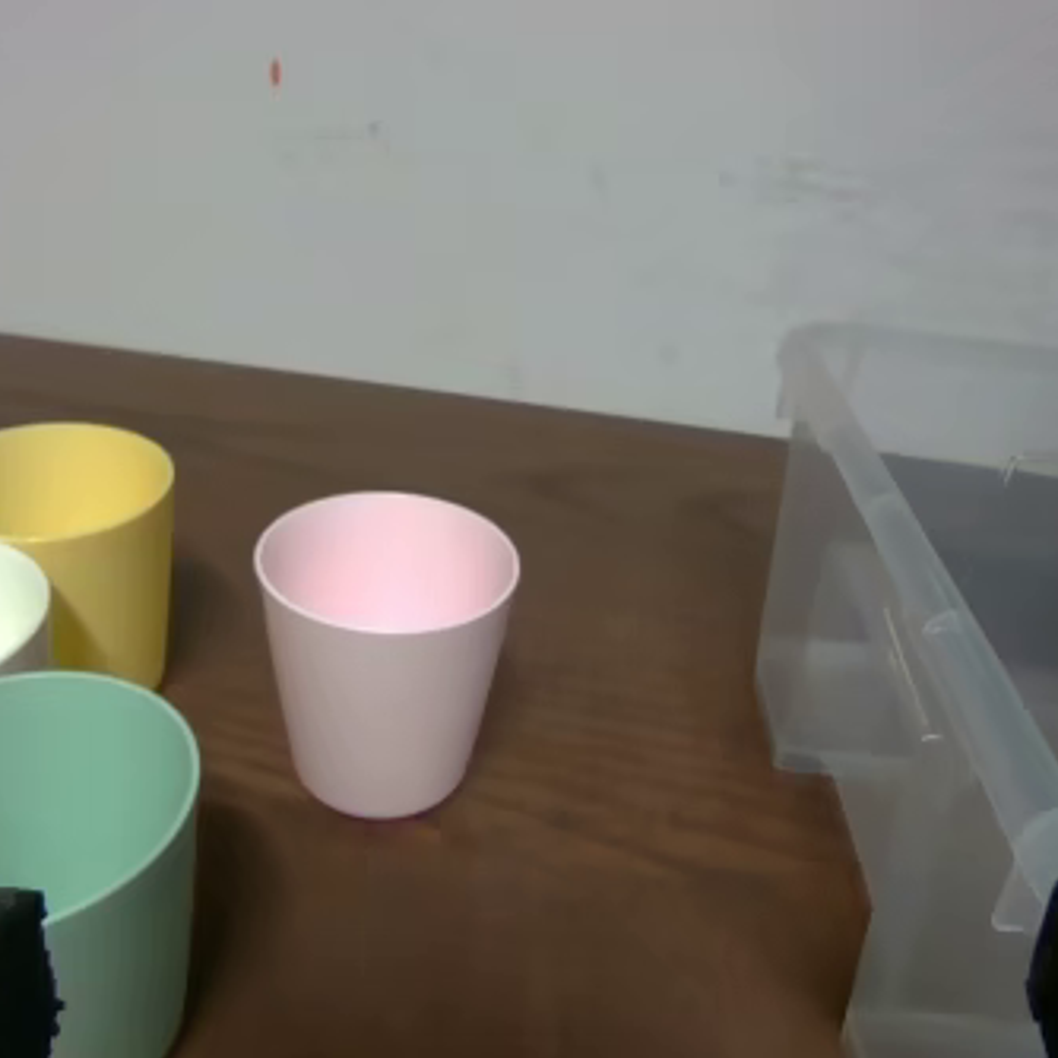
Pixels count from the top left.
- If a wiper moved rightward across the whole photo, which would it pass later, the green cup @ (26, 787) or the pink cup @ (384, 568)?
- the pink cup
- Turned upside down by a half turn, would the image show the green cup @ (26, 787) in its right half?
- yes
